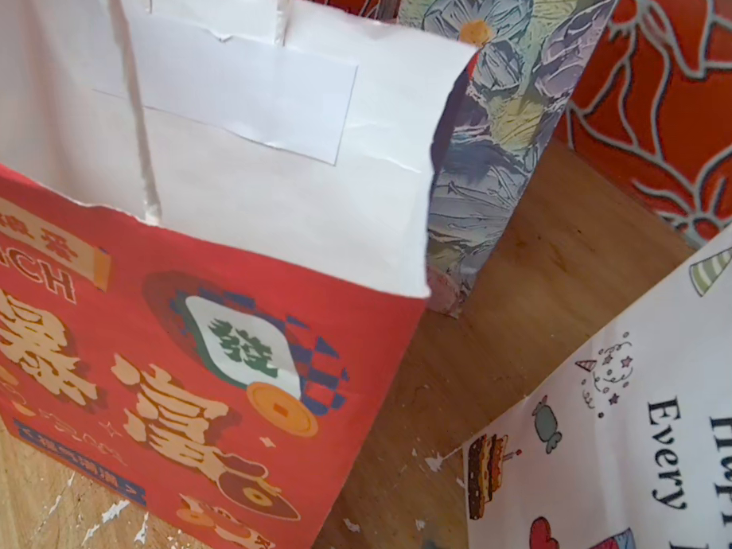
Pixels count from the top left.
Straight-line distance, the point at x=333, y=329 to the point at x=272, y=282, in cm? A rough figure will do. Approx. 2 cm.
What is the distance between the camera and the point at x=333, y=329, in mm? Approx. 147 mm.
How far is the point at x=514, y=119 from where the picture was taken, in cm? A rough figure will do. Approx. 38 cm.
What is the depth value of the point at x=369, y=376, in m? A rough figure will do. Approx. 0.16 m.
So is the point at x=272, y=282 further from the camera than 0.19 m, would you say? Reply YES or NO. NO.
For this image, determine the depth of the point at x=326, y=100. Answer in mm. Approx. 226 mm.
